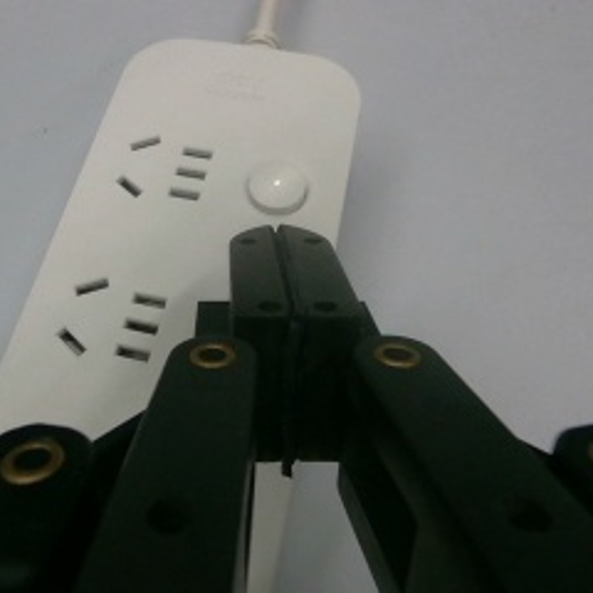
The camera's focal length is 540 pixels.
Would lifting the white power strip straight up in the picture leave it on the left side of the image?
yes
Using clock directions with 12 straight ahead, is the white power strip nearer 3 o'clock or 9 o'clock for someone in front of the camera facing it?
3 o'clock
